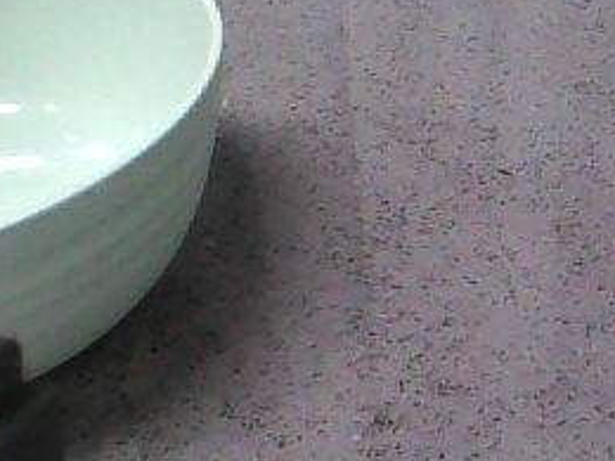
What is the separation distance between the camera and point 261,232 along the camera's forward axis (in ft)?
1.450

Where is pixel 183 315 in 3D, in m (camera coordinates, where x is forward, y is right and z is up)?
(0.409, -0.042, -0.029)

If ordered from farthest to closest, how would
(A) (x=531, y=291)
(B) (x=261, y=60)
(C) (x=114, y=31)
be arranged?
(B) (x=261, y=60) > (C) (x=114, y=31) > (A) (x=531, y=291)

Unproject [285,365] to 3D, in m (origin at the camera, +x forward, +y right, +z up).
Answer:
(0.387, -0.007, -0.043)

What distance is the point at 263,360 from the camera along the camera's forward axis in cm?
39.0

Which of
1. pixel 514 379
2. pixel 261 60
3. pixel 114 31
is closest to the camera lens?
pixel 514 379

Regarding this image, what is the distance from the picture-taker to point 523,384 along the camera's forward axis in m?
0.370

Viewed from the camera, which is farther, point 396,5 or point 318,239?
point 396,5

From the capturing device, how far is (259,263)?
42.7 centimetres

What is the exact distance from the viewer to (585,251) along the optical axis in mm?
417

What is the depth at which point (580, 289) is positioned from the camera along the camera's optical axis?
0.401 meters

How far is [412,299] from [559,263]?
2.17 inches

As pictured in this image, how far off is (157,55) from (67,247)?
0.417 feet

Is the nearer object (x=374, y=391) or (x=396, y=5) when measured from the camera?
(x=374, y=391)

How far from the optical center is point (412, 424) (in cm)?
36.2

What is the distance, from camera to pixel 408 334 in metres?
0.392

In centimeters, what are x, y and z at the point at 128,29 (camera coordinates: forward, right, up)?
(42.7, -6.5, 7.4)

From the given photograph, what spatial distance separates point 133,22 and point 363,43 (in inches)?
6.08

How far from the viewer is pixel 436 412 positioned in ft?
1.198

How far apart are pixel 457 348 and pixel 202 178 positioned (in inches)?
3.93

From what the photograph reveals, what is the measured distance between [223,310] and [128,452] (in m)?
0.064

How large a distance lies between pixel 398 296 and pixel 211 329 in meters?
0.064

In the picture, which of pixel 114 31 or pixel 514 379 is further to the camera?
pixel 114 31
